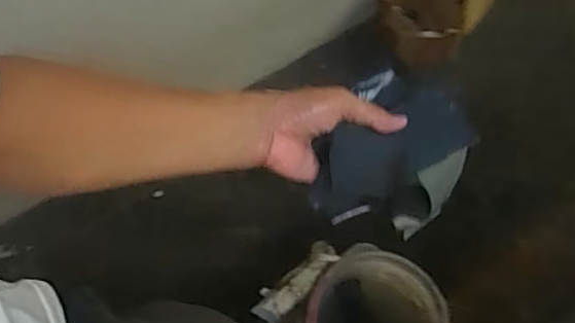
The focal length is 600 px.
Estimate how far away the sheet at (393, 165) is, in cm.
53.1
